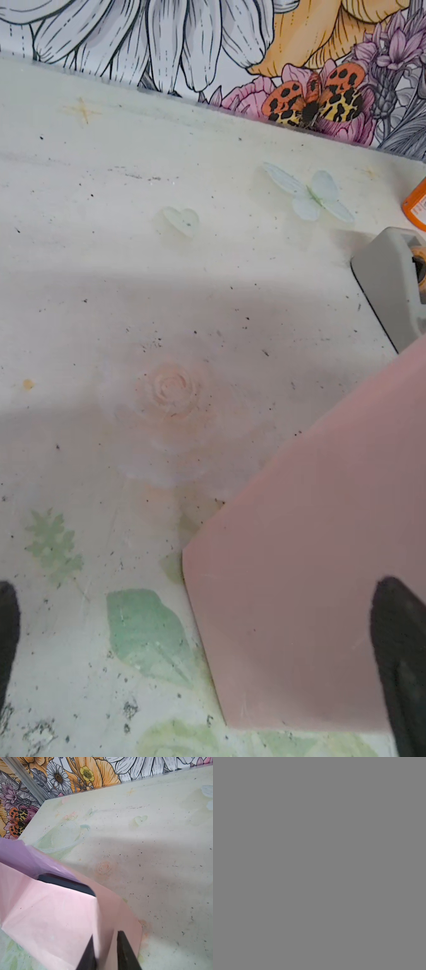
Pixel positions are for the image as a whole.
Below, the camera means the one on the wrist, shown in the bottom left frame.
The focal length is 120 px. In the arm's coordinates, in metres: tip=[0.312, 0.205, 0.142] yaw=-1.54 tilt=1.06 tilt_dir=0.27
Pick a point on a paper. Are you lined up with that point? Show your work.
Paper: at (43, 913)
Spot straight below the gripper: (106, 938)
Gap right in the picture ≈ -0.075 m
Gap up in the picture ≈ 0.024 m
Picture right, in the arm's axes = (cos(yaw), sin(yaw)) = (cos(-1.54), sin(-1.54)) = (0.031, -1.000)
Picture up, in the arm's axes = (-sin(yaw), cos(yaw)) = (1.000, 0.031)
Move = gap right · picture right + gap up · picture up = -0.075 · (0.031, -1.000) + 0.024 · (1.000, 0.031) = (0.022, 0.076) m
New position = tip + move = (0.312, 0.205) + (0.022, 0.076) = (0.334, 0.281) m
Distance to move = √(0.022² + 0.076²) = 0.079 m
Lined up (within 0.02 m)? 0.079 ≥ 0.02, so no
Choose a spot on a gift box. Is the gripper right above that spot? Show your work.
Gift box: at (65, 884)
Spot straight below the gripper: (106, 938)
Gap right in the picture ≈ -0.050 m
Gap up in the picture ≈ 0.054 m
Picture right, in the arm's axes = (cos(yaw), sin(yaw)) = (cos(-1.54), sin(-1.54)) = (0.031, -1.000)
Picture up, in the arm's axes = (-sin(yaw), cos(yaw)) = (1.000, 0.031)
Move = gap right · picture right + gap up · picture up = -0.050 · (0.031, -1.000) + 0.054 · (1.000, 0.031) = (0.052, 0.052) m
New position = tip + move = (0.312, 0.205) + (0.052, 0.052) = (0.364, 0.257) m
Distance to move = √(0.052² + 0.052²) = 0.074 m
Lined up (within 0.02 m)? 0.074 ≥ 0.02, so no
